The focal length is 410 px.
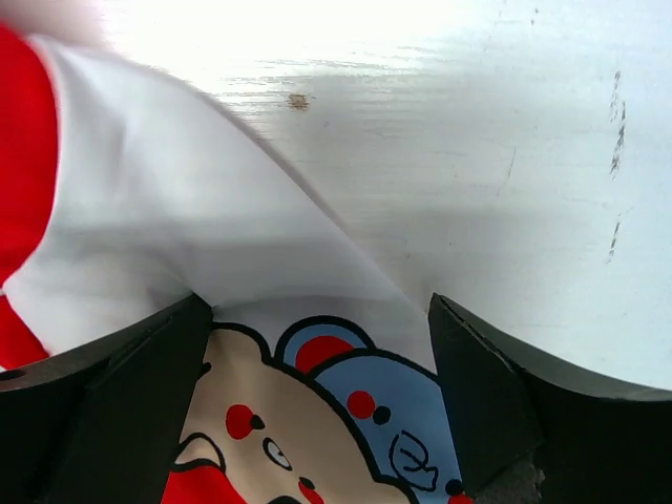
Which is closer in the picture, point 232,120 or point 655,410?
point 655,410

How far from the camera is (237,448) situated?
0.15 meters

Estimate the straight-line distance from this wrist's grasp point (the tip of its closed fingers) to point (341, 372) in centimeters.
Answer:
2.6

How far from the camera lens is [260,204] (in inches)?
5.46

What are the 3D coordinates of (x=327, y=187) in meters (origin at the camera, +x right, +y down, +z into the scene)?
(-0.003, -0.024, 0.140)

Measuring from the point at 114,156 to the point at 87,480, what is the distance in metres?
0.10

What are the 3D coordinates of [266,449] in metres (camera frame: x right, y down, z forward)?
(-0.025, 0.069, 0.148)

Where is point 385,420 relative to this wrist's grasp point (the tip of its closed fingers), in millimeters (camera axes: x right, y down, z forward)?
(25, 45, 7)

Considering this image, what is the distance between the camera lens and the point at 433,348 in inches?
5.77

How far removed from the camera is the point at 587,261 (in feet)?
0.52

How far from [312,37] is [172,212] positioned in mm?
70

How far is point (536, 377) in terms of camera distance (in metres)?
0.08

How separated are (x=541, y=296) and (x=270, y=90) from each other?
126mm

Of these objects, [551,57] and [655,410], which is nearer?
[655,410]

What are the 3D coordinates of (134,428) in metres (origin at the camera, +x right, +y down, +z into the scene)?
(-0.047, 0.040, 0.094)

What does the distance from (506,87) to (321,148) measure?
63 mm

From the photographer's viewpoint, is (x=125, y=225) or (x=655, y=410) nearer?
(x=655, y=410)

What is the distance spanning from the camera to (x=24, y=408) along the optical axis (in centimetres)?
6.1

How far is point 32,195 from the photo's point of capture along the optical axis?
0.13m

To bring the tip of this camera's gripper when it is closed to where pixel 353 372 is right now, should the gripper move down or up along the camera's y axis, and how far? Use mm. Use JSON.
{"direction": "down", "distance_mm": 25}

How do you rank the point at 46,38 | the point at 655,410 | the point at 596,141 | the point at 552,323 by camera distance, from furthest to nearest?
the point at 552,323, the point at 596,141, the point at 46,38, the point at 655,410

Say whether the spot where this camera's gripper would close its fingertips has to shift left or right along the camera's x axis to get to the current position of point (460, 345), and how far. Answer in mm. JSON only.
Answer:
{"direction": "right", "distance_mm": 41}

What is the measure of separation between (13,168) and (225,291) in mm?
74

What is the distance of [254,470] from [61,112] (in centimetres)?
13.5

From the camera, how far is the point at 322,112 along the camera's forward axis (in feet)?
0.43

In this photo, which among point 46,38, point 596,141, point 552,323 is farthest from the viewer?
point 552,323

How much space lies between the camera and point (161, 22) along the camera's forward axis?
4.69 inches
